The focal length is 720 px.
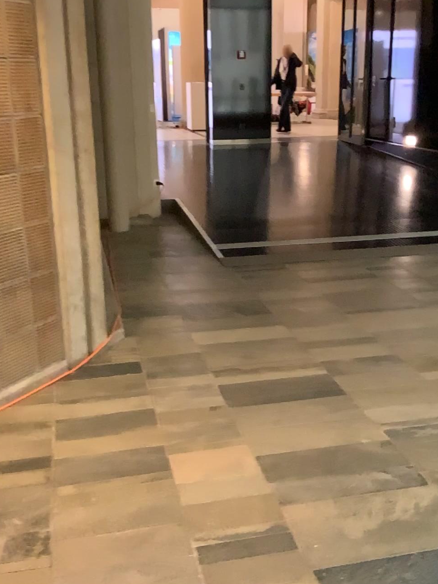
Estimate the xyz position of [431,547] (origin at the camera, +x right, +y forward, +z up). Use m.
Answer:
(0.69, 2.34, -0.83)

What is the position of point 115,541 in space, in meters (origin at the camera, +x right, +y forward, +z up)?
(-0.34, 2.43, -0.83)

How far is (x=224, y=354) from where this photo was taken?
4.04 metres

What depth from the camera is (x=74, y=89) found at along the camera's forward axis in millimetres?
3704

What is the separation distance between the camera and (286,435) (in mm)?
3115

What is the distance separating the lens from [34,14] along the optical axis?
3.40 m

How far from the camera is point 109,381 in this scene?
3.71m

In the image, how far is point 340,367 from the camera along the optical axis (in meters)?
3.82

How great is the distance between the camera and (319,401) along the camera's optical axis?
3436mm

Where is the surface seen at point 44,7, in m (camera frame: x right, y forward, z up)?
(-0.82, 3.42, 1.34)

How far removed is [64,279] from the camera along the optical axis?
3.84 meters

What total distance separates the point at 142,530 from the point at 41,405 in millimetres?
1163

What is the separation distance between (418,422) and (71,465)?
1.51 m

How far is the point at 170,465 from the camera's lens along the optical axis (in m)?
2.89
